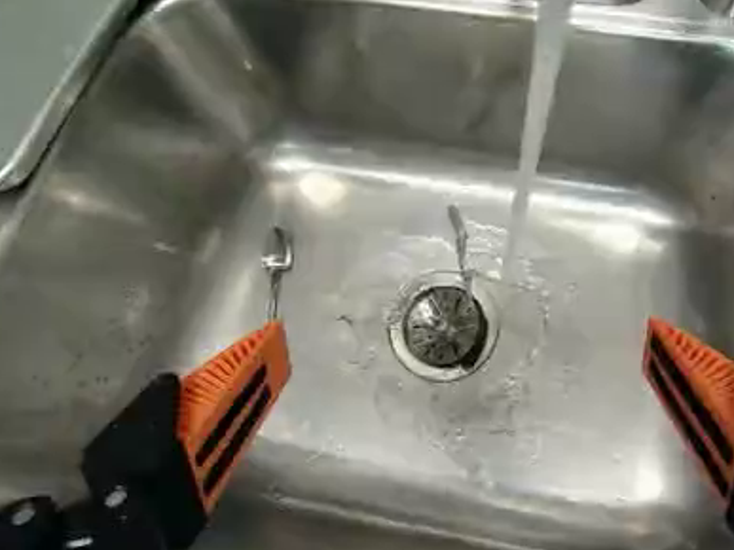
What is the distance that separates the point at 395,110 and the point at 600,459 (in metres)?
0.382

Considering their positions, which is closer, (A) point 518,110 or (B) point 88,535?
(B) point 88,535

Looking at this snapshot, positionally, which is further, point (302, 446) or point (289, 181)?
point (289, 181)

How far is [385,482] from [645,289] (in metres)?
0.312

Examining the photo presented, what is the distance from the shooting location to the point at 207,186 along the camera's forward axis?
0.479 meters

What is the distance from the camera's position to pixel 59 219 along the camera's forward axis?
0.357 metres

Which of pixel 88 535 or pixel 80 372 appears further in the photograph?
pixel 80 372

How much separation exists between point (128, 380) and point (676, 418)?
43.0 centimetres

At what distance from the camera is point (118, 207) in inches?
15.50

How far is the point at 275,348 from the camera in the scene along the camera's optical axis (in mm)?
186

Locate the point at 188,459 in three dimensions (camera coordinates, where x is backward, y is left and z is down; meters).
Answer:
(-0.134, 0.044, 0.047)

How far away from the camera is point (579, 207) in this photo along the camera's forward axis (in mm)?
442

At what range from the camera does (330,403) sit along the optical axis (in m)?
0.469

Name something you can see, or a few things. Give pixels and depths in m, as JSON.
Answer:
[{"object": "shallow metal tray", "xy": [8, 27], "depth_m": 0.393}, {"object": "spoon", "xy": [275, 253], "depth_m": 0.507}, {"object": "drain", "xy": [446, 327], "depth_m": 0.464}, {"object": "sink", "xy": [370, 476], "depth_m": 0.441}]

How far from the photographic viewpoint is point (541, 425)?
41.8cm

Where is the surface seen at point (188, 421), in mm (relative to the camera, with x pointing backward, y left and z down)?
(-139, 46, 39)

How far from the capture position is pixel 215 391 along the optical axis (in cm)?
14.9

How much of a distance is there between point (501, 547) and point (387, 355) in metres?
0.193
